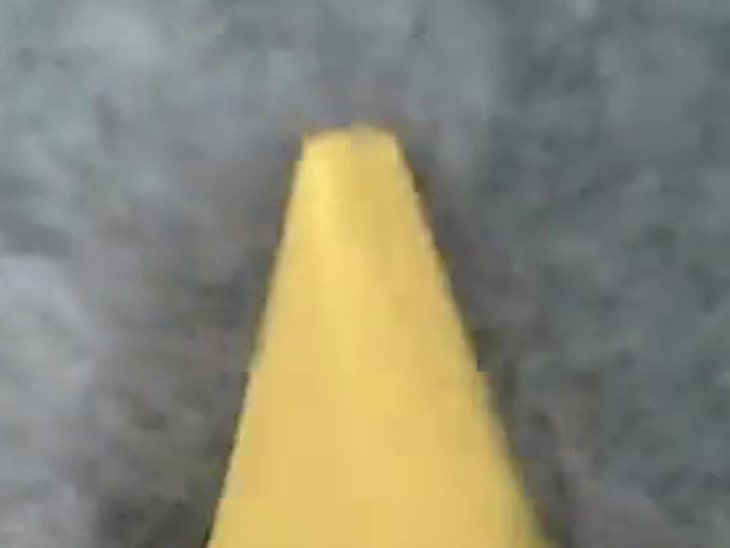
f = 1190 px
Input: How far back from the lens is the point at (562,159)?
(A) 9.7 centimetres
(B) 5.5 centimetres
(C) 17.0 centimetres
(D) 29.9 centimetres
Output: (A)
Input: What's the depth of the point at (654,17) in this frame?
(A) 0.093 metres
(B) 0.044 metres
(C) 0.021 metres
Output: (A)
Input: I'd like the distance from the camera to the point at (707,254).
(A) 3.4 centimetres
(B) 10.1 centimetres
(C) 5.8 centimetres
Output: (B)
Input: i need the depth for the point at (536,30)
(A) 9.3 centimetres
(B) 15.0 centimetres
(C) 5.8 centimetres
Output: (A)
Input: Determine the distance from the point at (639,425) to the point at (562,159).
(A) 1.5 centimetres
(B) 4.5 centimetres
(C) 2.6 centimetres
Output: (C)
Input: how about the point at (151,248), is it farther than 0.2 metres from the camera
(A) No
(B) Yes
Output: (A)
